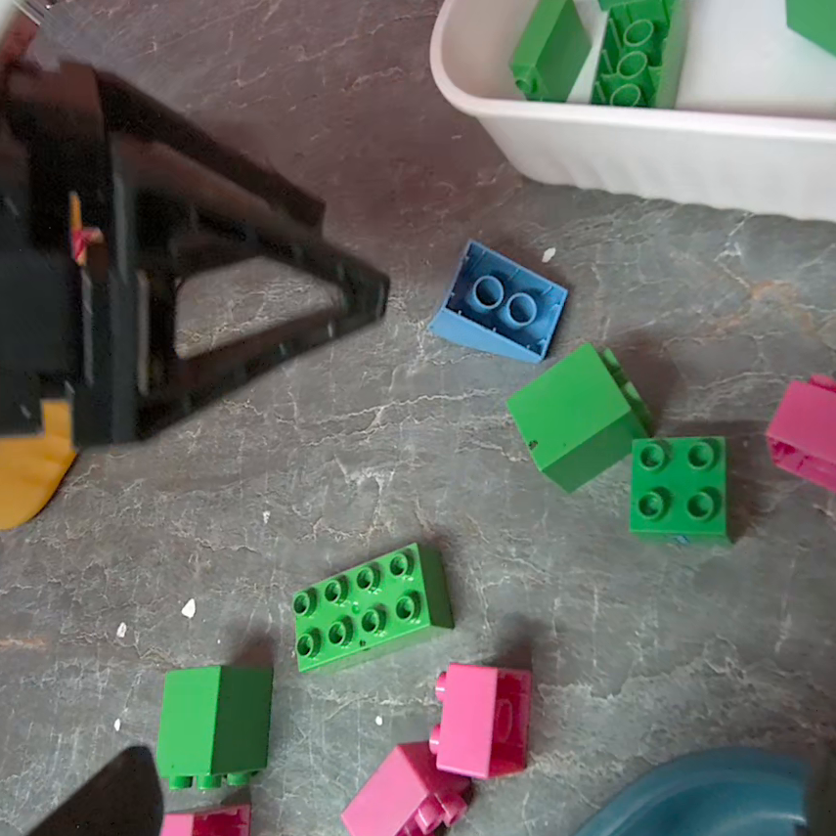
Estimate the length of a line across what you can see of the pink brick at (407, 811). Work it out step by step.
Physical size ≈ 2.8 cm
Endpoints: (368, 780), (436, 835)
Size in pixels = √((436 − 368)² + (835 − 780)²) = 87 px
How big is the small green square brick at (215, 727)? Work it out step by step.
Physical size ≈ 4.4 cm
Endpoints: (160, 725), (269, 730)
Size in pixels = √((269 − 160)² + (730 − 725)²) = 109 px
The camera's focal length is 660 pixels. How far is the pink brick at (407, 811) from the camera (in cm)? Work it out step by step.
Distance from the camera = focal length × physical size ÷ size in pixels = 660 × 2.8 ÷ 87 = 21.2 cm
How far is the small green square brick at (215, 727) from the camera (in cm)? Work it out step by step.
Distance from the camera = focal length × physical size ÷ size in pixels = 660 × 4.4 ÷ 109 = 26.6 cm
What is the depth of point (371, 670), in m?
0.275
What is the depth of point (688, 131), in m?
0.215
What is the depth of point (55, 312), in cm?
14.6
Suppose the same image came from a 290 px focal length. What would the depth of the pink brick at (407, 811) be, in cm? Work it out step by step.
Distance from the camera = focal length × physical size ÷ size in pixels = 290 × 2.8 ÷ 87 = 9.3 cm
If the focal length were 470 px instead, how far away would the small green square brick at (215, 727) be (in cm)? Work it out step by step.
Distance from the camera = focal length × physical size ÷ size in pixels = 470 × 4.4 ÷ 109 = 19.0 cm
